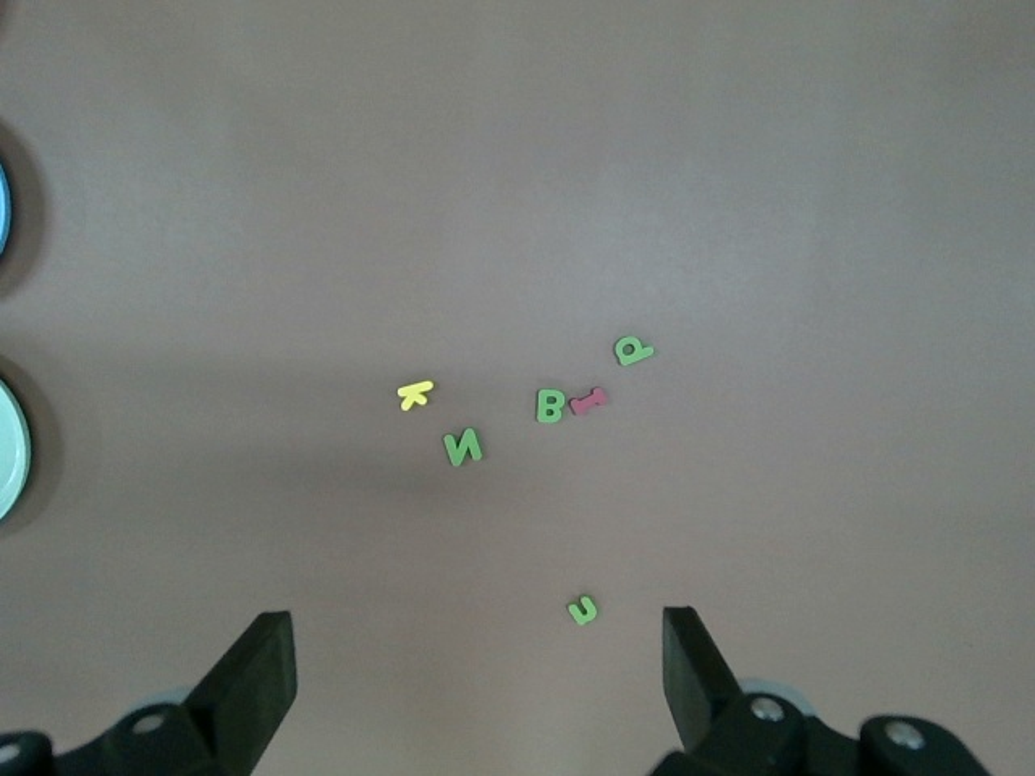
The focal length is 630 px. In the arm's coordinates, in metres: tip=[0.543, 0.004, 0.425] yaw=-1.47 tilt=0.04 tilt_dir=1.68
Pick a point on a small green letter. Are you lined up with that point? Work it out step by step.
Small green letter: at (552, 400)
Where the gripper would land: (524, 400)
Error right in the image: about 0.025 m
Error up in the image: about 0.001 m
Image right, in the arm's axes = (cos(yaw), sin(yaw)) = (cos(-1.47), sin(-1.47)) = (0.101, -0.995)
Image up, in the arm's axes = (-sin(yaw), cos(yaw)) = (0.995, 0.101)
Move = error right * image right + error up * image up = 0.025 * (0.101, -0.995) + 0.001 * (0.995, 0.101) = (0.004, -0.025) m
New position = tip + move = (0.543, 0.004) + (0.004, -0.025) = (0.547, -0.021) m
Length of the move = sqrt(0.004^2 + (-0.025)^2) = 0.025 m
Lined up (within 0.02 m)? 0.025 >= 0.02, so no
